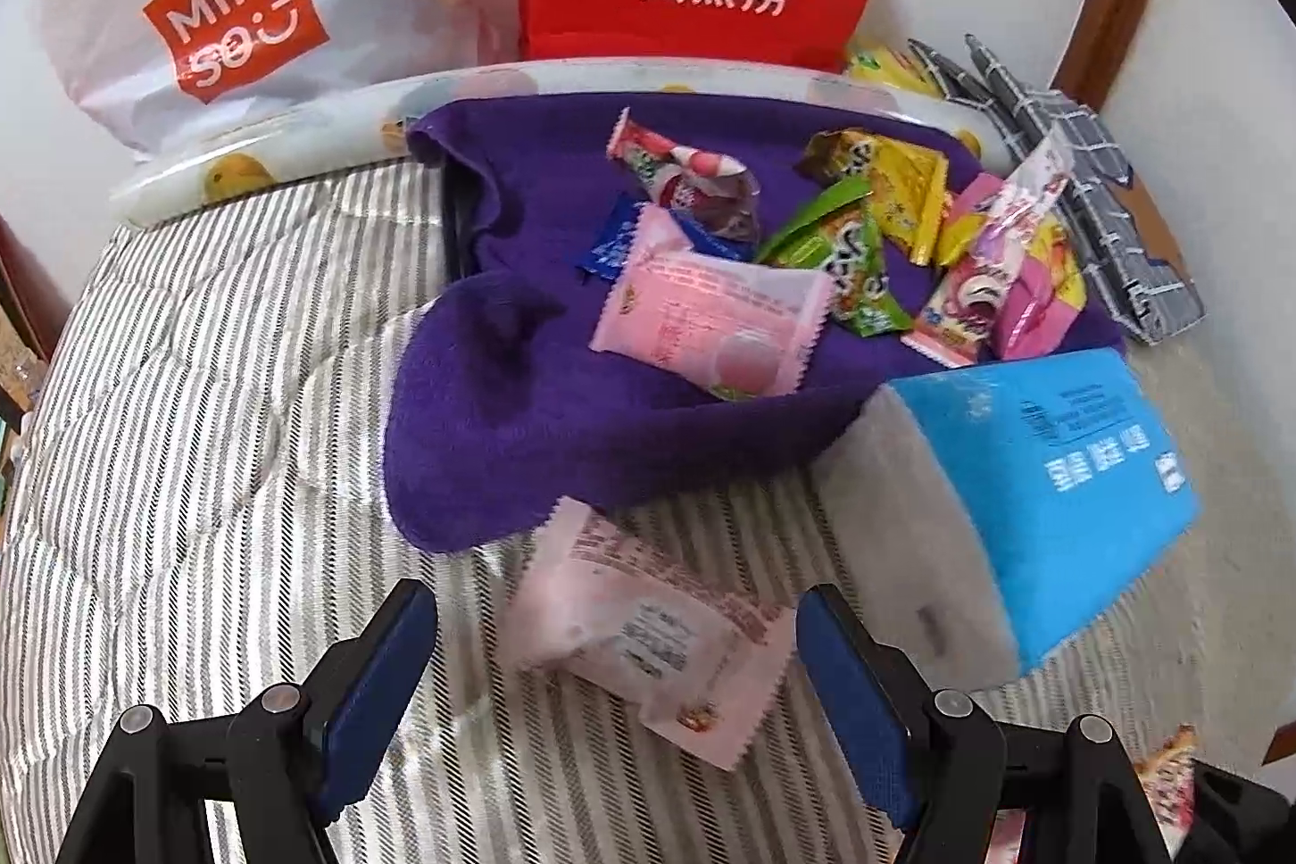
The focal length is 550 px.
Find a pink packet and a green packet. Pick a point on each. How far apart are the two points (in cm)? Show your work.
Pink packet: pixel (737, 328), depth ≈ 16.8 cm
Green packet: pixel (836, 236), depth ≈ 17.8 cm
Difference in the image plane ≈ 5.7 cm
Depth difference = 17.8 - 16.8 = 1.0 cm
Total distance = sqrt(difference in the image plane^2 + depth difference^2) = sqrt(5.7^2 + 1.0^2) = 5.8 cm
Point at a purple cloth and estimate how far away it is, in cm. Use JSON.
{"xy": [509, 418], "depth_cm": 14.5}
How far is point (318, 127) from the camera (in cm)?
21.8
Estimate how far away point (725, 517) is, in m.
0.169
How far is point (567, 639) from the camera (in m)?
0.126
